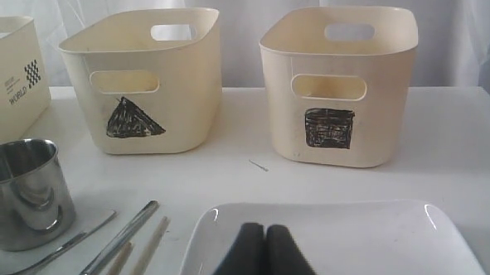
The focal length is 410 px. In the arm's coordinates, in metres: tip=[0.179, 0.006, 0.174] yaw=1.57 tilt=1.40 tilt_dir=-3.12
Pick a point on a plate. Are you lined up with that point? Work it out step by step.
Plate: pixel (372, 267)
Where the gripper would land if lowered straight down: below the image
Offset right in the image ~ 0.080 m
Offset up in the image ~ 0.174 m
Image right, in the arm's axes = (cos(yaw), sin(yaw)) = (cos(1.57), sin(1.57)) = (0.001, 1.000)
Image up, in the arm's axes = (-sin(yaw), cos(yaw)) = (-1.000, 0.001)
Move = offset right * image right + offset up * image up = 0.080 * (0.001, 1.000) + 0.174 * (-1.000, 0.001) = (-0.174, 0.080) m
New position = tip + move = (0.179, 0.006) + (-0.174, 0.080) = (0.005, 0.086) m
Distance to move = sqrt((-0.174)**2 + 0.080**2) = 0.192 m
Lined up (within 0.02 m)? 0.192 >= 0.02, so no
